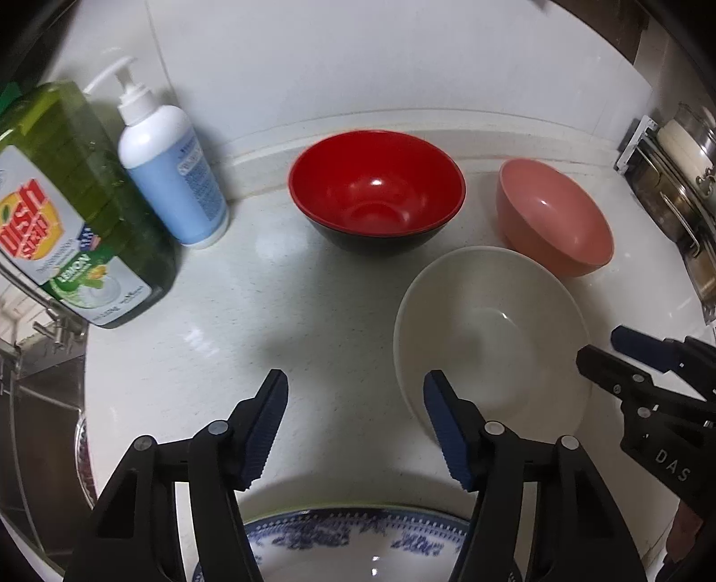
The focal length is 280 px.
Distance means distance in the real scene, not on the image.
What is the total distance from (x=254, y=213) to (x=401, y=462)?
0.236m

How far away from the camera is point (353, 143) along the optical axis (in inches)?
7.60

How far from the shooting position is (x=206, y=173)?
0.565 feet

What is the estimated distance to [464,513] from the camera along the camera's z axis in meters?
0.126

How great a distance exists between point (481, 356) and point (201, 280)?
0.225 m

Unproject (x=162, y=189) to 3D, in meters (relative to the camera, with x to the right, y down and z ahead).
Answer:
(-0.136, -0.081, 0.147)

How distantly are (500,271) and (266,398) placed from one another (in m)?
0.151

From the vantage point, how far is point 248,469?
6.6 centimetres

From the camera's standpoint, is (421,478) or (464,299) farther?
(464,299)

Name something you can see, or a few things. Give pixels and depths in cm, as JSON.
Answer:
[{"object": "blue-patterned plate", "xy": [358, 536], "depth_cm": 10.7}]

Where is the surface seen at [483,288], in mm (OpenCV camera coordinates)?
(85, -10, 169)

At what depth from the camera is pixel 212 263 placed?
211mm

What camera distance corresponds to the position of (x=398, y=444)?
5.92 inches

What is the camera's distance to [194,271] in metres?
0.208

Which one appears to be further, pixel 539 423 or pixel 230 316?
pixel 230 316

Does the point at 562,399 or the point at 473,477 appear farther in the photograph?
the point at 562,399

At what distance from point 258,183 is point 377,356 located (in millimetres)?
195

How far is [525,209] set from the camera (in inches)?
8.47
